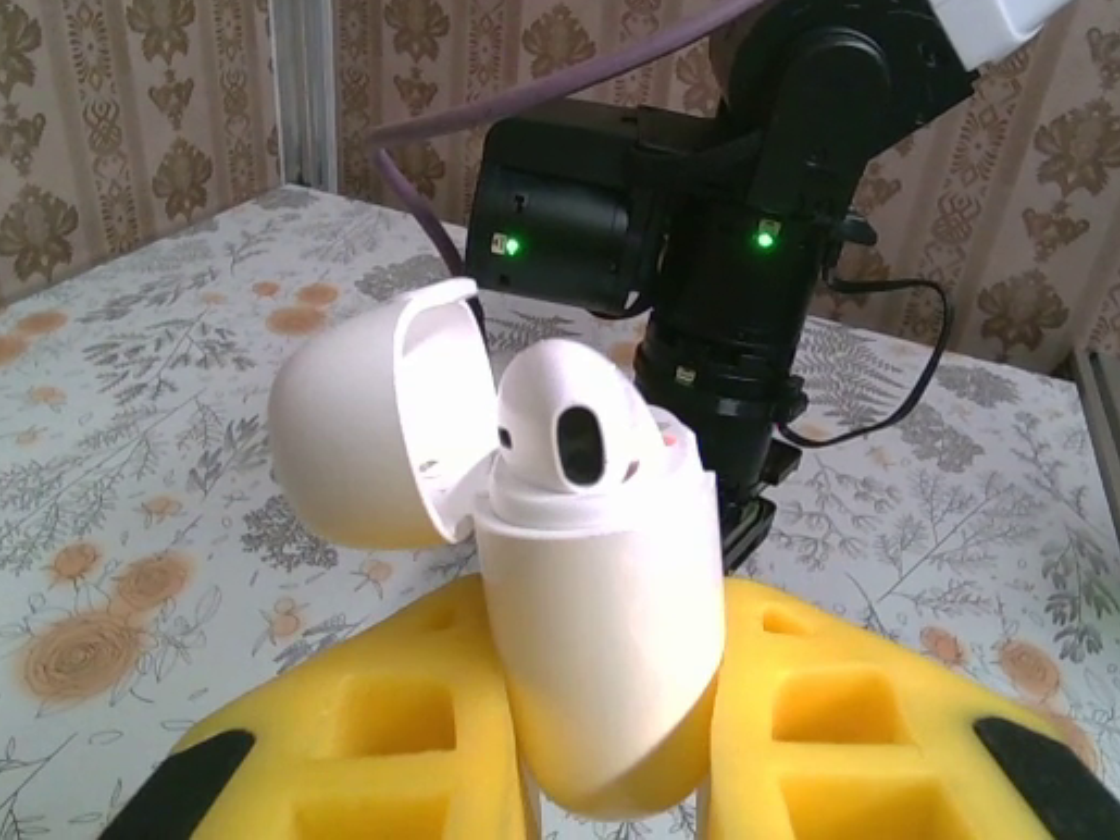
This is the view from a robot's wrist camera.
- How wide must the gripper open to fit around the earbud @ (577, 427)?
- 1.2 cm
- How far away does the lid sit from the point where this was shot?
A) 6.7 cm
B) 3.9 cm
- A)
